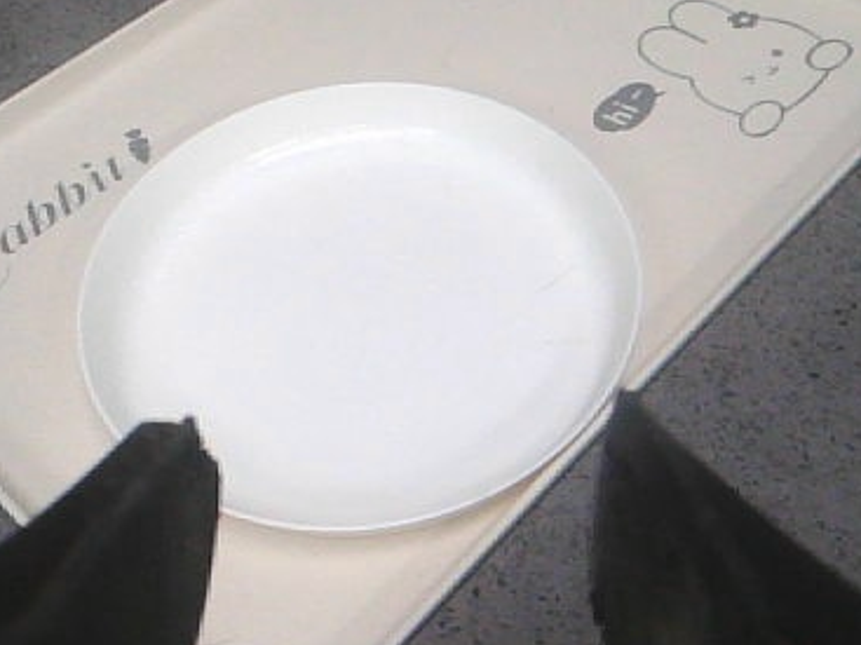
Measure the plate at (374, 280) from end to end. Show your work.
Real span ≈ 18.2 cm
Opposite edges: (80, 307), (639, 307)
Span in pixels = 639 - 80 = 559 px
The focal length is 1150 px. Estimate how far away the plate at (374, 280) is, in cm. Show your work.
Distance = focal length · real span / span in pixels = 1150 · 18.2 / 559 = 37.4 cm
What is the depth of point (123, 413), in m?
0.358
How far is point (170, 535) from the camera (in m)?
0.107
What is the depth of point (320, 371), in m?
0.373
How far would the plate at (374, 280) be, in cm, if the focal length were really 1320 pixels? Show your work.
Distance = focal length · real span / span in pixels = 1320 · 18.2 / 559 = 43.0 cm
